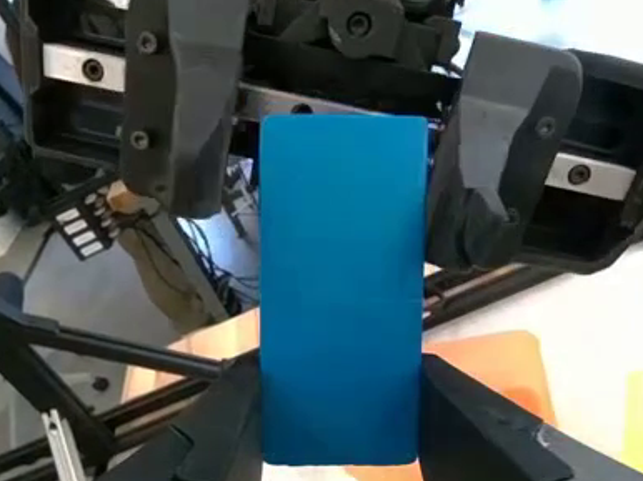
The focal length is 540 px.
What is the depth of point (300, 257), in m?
0.098
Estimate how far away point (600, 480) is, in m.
0.062
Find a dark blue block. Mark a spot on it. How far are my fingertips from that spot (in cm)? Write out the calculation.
Where the fingertips would meet: at (351, 388), depth ≈ 10.9 cm
Dark blue block: at (340, 263), depth ≈ 9.8 cm
Ahead = object depth − fingertip depth = 9.8 − 10.9 = -1.1 cm
Right of the fingertips ≈ -0.3 cm
Down from the fingertips ≈ -2.4 cm
Total distance = √(ahead² + right² + down²) = √((-1.1)² + (-0.3)² + (-2.4)²) = 2.7 cm
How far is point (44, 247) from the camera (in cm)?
392.6
